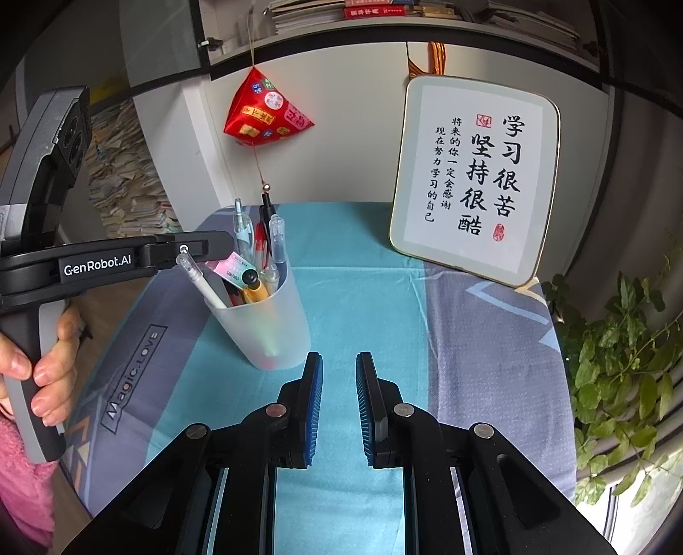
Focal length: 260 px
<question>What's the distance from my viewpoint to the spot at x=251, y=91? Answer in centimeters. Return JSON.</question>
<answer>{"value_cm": 41.8}</answer>
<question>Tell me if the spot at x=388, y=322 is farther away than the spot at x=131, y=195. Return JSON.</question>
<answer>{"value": false}</answer>
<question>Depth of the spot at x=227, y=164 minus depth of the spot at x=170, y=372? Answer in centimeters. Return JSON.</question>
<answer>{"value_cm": 41.8}</answer>
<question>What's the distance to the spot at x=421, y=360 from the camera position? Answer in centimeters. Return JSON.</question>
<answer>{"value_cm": 22.9}</answer>
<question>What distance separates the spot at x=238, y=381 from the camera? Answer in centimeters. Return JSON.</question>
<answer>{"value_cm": 23.4}</answer>
